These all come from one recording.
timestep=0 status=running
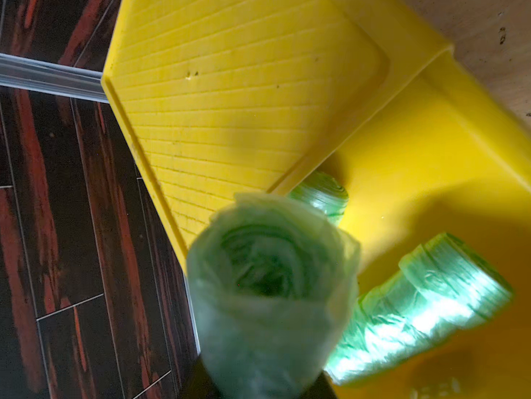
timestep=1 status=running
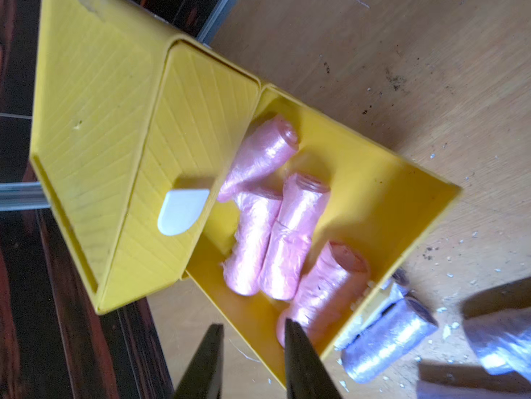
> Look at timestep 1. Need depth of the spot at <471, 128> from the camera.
23.0 cm
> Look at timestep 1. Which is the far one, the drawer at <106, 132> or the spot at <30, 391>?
the spot at <30, 391>
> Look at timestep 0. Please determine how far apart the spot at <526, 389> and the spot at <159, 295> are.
62.1 cm
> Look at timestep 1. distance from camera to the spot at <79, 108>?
17.6 cm
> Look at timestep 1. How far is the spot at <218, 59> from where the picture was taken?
12.9 cm
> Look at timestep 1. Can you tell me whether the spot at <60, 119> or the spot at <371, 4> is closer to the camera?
the spot at <60, 119>
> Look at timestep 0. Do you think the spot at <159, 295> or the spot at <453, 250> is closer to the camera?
the spot at <453, 250>
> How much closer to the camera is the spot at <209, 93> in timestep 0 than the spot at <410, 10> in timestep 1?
10.1 cm
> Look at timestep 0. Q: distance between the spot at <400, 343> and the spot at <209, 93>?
17.0 cm
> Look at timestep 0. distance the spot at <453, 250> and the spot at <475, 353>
6.2 cm
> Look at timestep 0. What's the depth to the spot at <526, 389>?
11.2 cm
